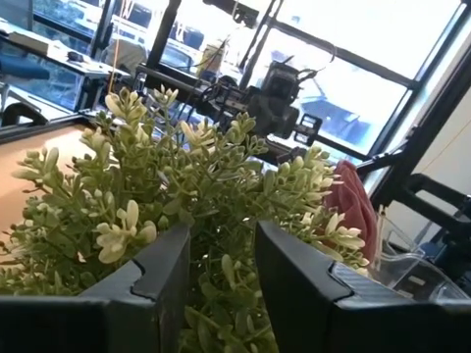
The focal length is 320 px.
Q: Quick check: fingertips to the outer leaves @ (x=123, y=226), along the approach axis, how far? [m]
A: 0.011 meters
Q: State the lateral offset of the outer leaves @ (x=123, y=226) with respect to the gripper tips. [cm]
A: Left by 3.8 centimeters
